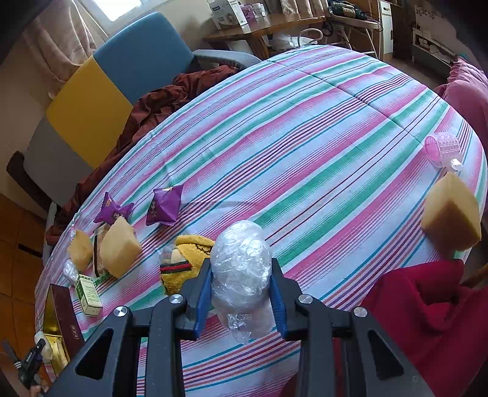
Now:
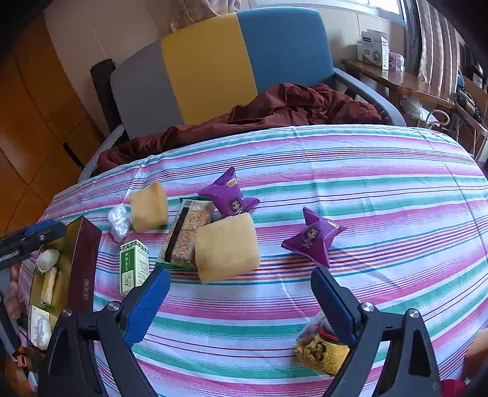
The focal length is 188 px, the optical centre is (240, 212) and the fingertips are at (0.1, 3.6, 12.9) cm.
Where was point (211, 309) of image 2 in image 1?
[130, 292]
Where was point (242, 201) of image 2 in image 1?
[119, 210]
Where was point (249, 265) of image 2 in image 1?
[130, 250]
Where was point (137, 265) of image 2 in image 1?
[85, 290]
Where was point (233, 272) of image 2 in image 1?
[125, 260]
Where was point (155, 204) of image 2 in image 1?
[80, 245]
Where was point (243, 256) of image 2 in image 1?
[121, 245]
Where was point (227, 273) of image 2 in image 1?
[123, 262]
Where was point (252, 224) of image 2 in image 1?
[123, 222]
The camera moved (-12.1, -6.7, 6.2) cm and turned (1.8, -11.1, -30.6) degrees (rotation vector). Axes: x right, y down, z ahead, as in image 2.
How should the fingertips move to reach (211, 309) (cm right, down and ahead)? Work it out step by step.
In image 1: (130, 292)
Lens distortion: too large to triangulate
Depth by eye ≈ 18.1 cm
Right of the camera ≈ -3.0 cm
Down from the camera ≈ 10.3 cm
Offset = (right, down, depth) − fingertips = (-3.0, 10.3, 18.1) − (0.1, 3.6, 12.9) = (-3.1, 6.7, 5.2) cm
Between the fingers? no
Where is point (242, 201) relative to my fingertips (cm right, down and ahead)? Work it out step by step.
In image 1: (119, 210)
Lens distortion: too large to triangulate
Depth by eye ≈ 23.0 cm
Right of the camera = (x − centre x) × depth ÷ focal length = (242 − 240) × 23.0 ÷ 188 = 0.2 cm
Down from the camera = (y − centre y) × depth ÷ focal length = (201 − 212) × 23.0 ÷ 188 = -1.3 cm
Offset = (right, down, depth) − fingertips = (0.2, -1.3, 23.0) − (0.1, 3.6, 12.9) = (0.1, -4.9, 10.1) cm
Between the fingers? no
